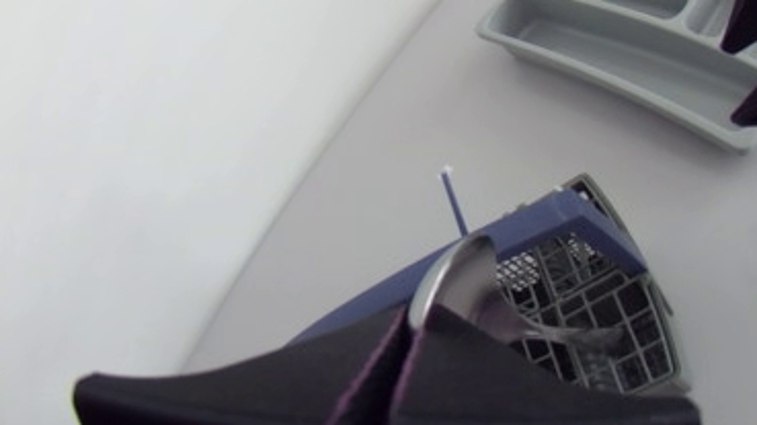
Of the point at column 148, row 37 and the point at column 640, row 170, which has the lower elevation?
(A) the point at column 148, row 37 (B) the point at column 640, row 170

B

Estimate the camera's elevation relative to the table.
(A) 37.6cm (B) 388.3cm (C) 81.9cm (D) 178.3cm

A

